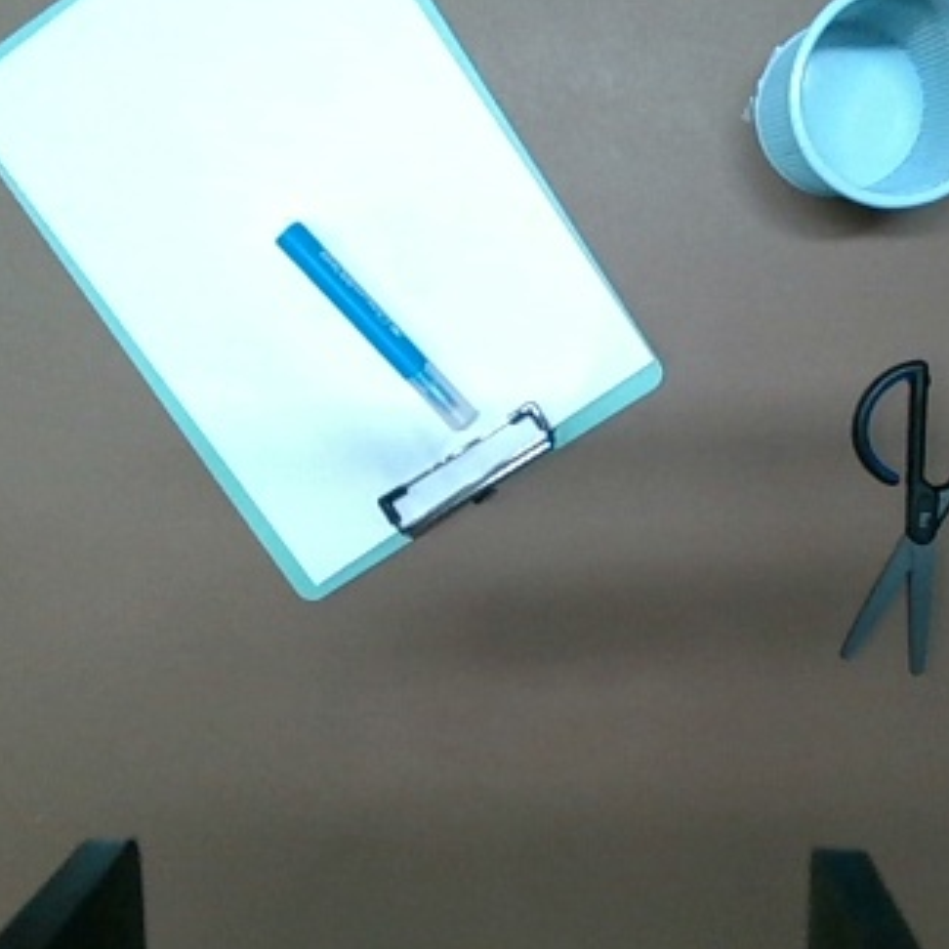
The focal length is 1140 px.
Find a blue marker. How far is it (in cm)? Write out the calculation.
Location: (314, 262)
Opposite edges: (285, 229), (467, 425)
Span in pixels = sqrt((467 - 285)^2 + (425 - 229)^2) = 267 px
True span ≈ 12.9 cm
Depth = focal length * true span / span in pixels = 1140 * 12.9 / 267 = 55.1 cm
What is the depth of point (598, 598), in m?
0.59
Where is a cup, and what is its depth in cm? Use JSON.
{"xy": [883, 106], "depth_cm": 53.5}
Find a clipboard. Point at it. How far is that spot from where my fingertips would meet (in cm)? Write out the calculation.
Where the fingertips would meet: pixel (485, 877), depth ≈ 16.4 cm
Clipboard: pixel (256, 77), depth ≈ 54.3 cm
Ahead = object depth - fingertip depth = 54.3 - 16.4 = 37.9 cm
Right of the fingertips ≈ -13.5 cm
Down from the fingertips ≈ -24.6 cm
Total distance = sqrt(ahead^2 + right^2 + down^2) = sqrt(37.9^2 + (-13.5)^2 + (-24.6)^2) = 47.2 cm
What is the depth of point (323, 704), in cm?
60.8
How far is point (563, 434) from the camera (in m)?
0.57
